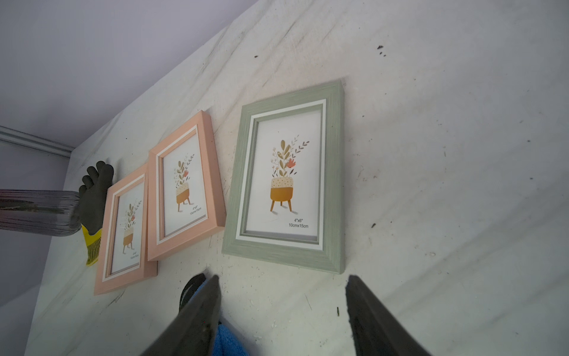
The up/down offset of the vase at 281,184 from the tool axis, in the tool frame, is 4 cm down.
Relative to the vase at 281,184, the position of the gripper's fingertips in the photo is lower.
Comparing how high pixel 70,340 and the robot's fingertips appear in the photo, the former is lower.
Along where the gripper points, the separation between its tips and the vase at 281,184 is 16 cm.
